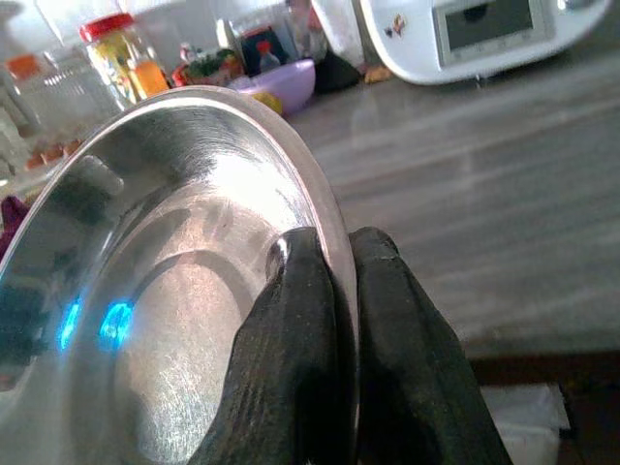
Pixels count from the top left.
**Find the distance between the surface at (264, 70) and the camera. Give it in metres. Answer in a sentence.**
The surface at (264, 70) appears at a camera distance of 0.723 metres.

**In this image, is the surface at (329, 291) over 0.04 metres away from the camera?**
yes

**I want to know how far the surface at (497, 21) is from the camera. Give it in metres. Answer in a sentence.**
From the lens, the surface at (497, 21) is about 0.444 metres away.

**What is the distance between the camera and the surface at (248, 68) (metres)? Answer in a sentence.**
The distance from the camera to the surface at (248, 68) is 0.730 metres.

